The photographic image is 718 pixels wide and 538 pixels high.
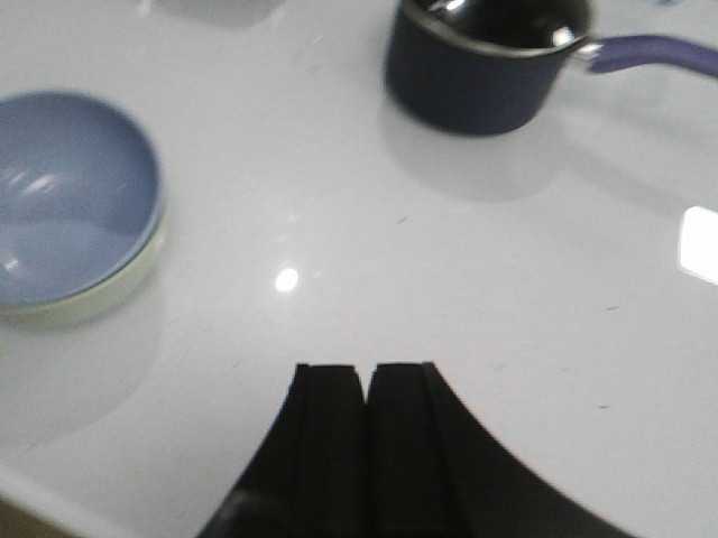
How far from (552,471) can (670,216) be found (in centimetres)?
25.9

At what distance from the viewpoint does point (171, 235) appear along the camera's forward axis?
0.399m

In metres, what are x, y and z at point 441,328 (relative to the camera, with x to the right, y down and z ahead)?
(0.059, 0.050, 0.381)

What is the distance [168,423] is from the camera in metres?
0.324

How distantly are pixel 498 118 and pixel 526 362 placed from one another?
0.733 feet

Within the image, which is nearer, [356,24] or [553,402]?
[553,402]

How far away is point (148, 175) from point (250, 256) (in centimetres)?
8.8

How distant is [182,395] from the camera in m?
0.333

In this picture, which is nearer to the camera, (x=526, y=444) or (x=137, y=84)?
(x=526, y=444)

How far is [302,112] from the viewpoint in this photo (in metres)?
0.491

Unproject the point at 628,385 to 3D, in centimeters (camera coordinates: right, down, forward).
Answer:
(18.3, 8.6, 37.3)

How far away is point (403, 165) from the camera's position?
46.7 cm

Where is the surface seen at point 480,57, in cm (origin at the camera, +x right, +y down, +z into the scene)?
(9.7, -15.4, 43.2)

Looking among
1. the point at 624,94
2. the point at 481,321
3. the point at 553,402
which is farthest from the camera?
the point at 624,94

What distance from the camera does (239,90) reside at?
0.498m

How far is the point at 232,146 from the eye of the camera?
18.04 inches

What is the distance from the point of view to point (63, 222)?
367 mm

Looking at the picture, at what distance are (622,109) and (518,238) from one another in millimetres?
218

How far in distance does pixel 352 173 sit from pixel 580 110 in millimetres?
246

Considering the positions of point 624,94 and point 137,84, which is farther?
point 624,94

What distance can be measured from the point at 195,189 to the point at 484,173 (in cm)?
23.9

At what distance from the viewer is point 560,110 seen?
534 mm

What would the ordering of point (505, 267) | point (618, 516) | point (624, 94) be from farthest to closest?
point (624, 94) > point (505, 267) > point (618, 516)
